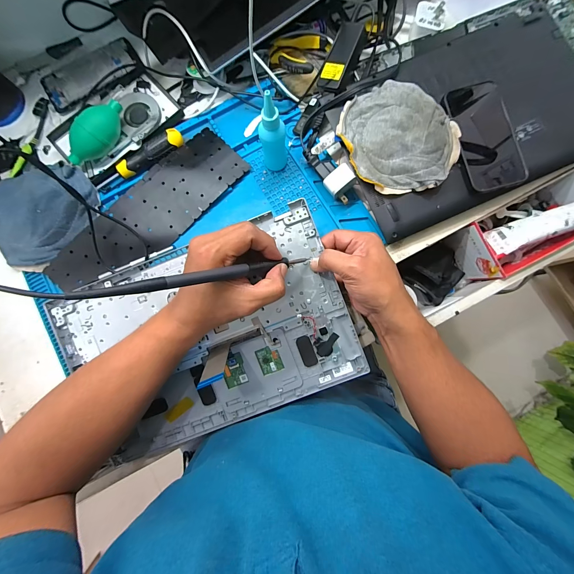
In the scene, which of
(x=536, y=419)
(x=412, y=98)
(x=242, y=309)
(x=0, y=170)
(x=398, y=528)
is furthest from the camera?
(x=536, y=419)

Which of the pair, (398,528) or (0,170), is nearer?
(398,528)

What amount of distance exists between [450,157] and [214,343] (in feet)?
1.325

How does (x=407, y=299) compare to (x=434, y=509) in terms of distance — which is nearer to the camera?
(x=434, y=509)

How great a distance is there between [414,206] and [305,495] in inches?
14.05

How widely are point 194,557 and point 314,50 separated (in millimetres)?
620

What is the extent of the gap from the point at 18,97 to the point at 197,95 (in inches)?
11.47

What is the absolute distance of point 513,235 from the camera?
40.5 centimetres

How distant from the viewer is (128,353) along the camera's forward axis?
11.29 inches

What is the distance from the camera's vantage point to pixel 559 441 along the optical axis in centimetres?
85.6

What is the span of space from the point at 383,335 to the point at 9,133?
0.642m

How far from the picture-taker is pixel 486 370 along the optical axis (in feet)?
3.518

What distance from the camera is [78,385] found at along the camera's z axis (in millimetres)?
276

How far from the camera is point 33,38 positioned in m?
0.442

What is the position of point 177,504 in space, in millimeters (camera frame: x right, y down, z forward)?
(-114, 223, 288)

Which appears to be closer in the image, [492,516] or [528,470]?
[492,516]

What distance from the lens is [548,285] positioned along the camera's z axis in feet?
3.504

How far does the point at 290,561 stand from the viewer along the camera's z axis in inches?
7.23

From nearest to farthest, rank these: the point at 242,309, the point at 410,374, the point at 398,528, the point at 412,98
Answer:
the point at 398,528, the point at 242,309, the point at 410,374, the point at 412,98

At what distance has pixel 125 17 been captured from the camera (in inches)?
16.27

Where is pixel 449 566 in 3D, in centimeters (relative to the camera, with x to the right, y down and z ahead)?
(10.3, 17.8, 17.9)

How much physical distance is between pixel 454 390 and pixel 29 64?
783mm

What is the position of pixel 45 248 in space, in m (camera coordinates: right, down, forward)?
(-0.346, -0.056, 0.389)
